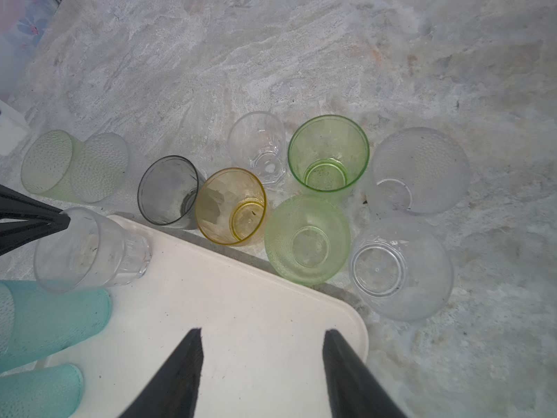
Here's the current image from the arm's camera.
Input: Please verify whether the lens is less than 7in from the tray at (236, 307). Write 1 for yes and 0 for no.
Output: 0
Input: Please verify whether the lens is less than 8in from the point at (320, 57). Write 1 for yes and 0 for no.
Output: 0
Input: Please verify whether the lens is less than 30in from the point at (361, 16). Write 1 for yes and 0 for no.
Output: 1
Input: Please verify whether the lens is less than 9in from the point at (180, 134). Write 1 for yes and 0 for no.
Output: 0
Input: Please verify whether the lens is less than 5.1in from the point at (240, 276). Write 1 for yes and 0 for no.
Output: 0
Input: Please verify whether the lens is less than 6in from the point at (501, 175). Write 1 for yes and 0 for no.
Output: 0
